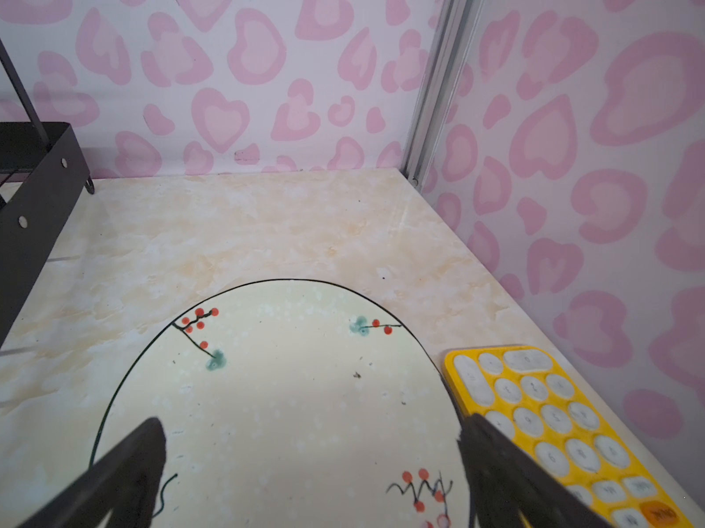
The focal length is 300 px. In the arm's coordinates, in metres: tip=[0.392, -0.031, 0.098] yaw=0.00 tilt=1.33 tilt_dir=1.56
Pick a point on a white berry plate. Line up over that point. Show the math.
White berry plate: at (279, 402)
Spot straight below the gripper: (299, 511)
Offset right in the picture ≈ -0.015 m
Offset up in the picture ≈ 0.054 m
Picture right, in the arm's axes = (cos(yaw), sin(yaw)) = (cos(0.00), sin(0.00)) = (1.000, 0.000)
Picture up, in the arm's axes = (-sin(yaw), cos(yaw)) = (0.000, 1.000)
Move = offset right × picture right + offset up × picture up = -0.015 × (1.000, 0.000) + 0.054 × (0.000, 1.000) = (-0.015, 0.054) m
New position = tip + move = (0.392, -0.031) + (-0.015, 0.054) = (0.377, 0.023) m
Length of the move = √((-0.015)² + 0.054²) = 0.056 m
Lined up before moving (within 0.02 m)? 0.056 ≥ 0.02, so no
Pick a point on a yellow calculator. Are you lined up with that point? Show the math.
Yellow calculator: at (554, 411)
Spot straight below the gripper: (299, 511)
Offset right in the picture ≈ 0.161 m
Offset up in the picture ≈ 0.046 m
Picture right, in the arm's axes = (cos(yaw), sin(yaw)) = (cos(0.00), sin(0.00)) = (1.000, 0.000)
Picture up, in the arm's axes = (-sin(yaw), cos(yaw)) = (0.000, 1.000)
Move = offset right × picture right + offset up × picture up = 0.161 × (1.000, 0.000) + 0.046 × (0.000, 1.000) = (0.161, 0.046) m
New position = tip + move = (0.392, -0.031) + (0.161, 0.046) = (0.553, 0.015) m
Length of the move = √(0.161² + 0.046²) = 0.167 m
Lined up (within 0.02 m)? 0.167 ≥ 0.02, so no
